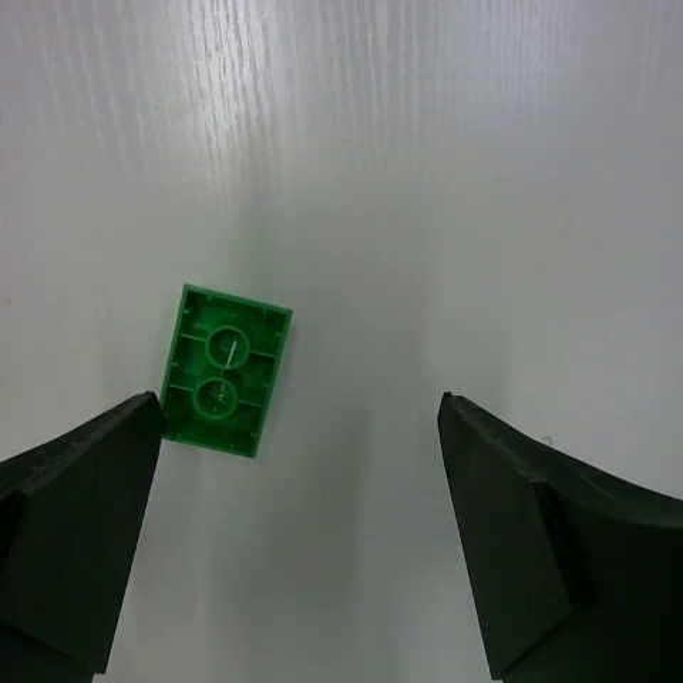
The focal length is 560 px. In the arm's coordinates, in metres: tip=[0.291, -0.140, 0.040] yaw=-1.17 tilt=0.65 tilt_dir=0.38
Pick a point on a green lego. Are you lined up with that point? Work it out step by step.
Green lego: at (228, 337)
Going straight down, the gripper lands at: (302, 371)
Offset right in the image ≈ -0.022 m
Offset up in the image ≈ 0.016 m
Image right, in the arm's axes = (cos(yaw), sin(yaw)) = (cos(-1.17), sin(-1.17)) = (0.390, -0.921)
Image up, in the arm's axes = (-sin(yaw), cos(yaw)) = (0.921, 0.390)
Move = offset right × image right + offset up × image up = -0.022 × (0.390, -0.921) + 0.016 × (0.921, 0.390) = (0.006, 0.027) m
Target = tip + move = (0.291, -0.140) + (0.006, 0.027) = (0.297, -0.113) m
Length of the move = √(0.006² + 0.027²) = 0.028 m
Lined up (within 0.02 m)? 0.028 ≥ 0.02, so no
